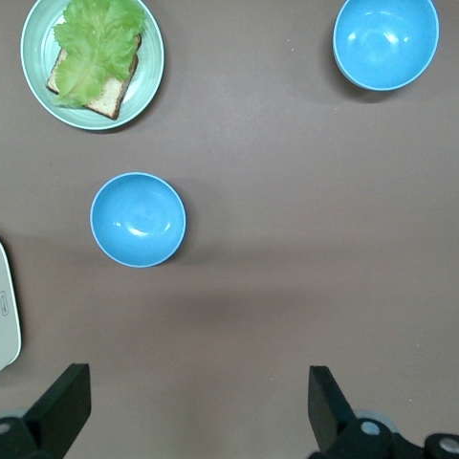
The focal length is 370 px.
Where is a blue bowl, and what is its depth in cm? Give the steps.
Pixel: (384, 38)
Endpoints: (333, 45), (436, 45)
Size in the image = 436 - 333 = 103 px
Actual size ≈ 13.2 cm
Distance = focal length × actual size / size in the image = 370 × 13.2 / 103 = 47.4 cm
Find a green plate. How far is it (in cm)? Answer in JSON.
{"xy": [40, 50], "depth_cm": 52.0}
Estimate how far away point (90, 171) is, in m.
0.562
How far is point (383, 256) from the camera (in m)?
0.575
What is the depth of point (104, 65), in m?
0.505
